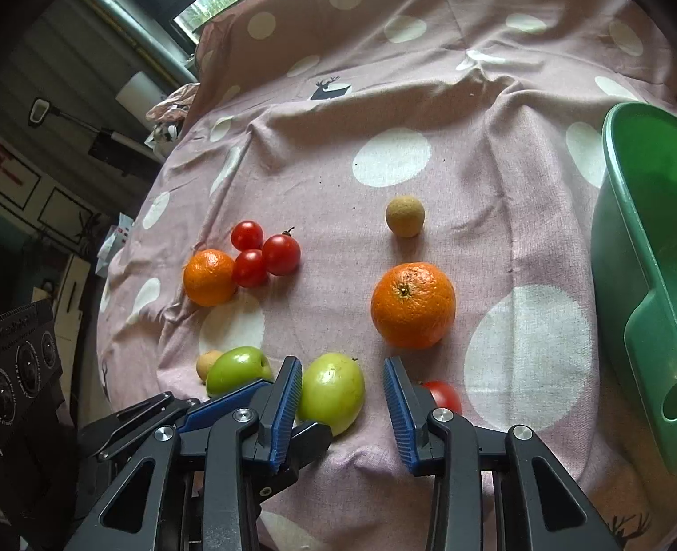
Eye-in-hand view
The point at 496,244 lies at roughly 14.1 centimetres from the camera.
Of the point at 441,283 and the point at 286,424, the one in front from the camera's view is the point at 286,424.
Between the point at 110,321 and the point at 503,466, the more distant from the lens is the point at 110,321.
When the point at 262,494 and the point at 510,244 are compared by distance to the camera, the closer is the point at 262,494.
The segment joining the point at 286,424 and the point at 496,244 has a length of 14.2 centimetres.
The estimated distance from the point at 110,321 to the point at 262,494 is 40.6 centimetres.
